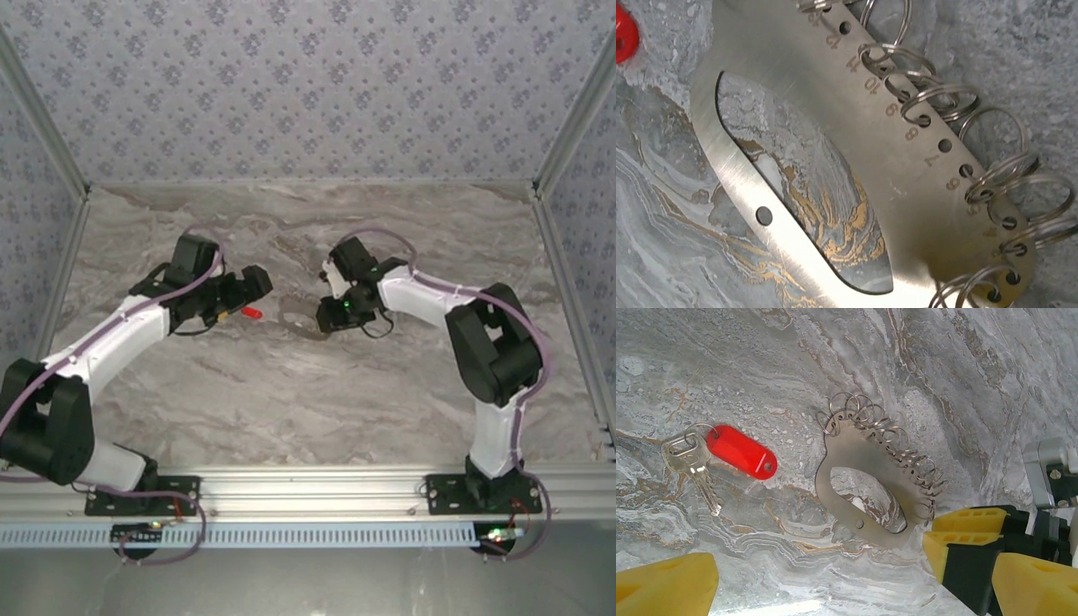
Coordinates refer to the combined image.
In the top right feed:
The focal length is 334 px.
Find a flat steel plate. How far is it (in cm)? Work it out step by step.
Location: (802, 140)
Opposite edges: (713, 13), (937, 282)
Apparent size = sqrt((937 - 713)**2 + (282 - 13)**2) = 350 px
Physical size ~ 13.0 cm
Depth = focal length * physical size / apparent size = 334 * 13.0 / 350 = 12.4 cm
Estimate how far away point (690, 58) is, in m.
0.132
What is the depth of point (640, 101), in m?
0.145
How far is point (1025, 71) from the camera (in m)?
0.095
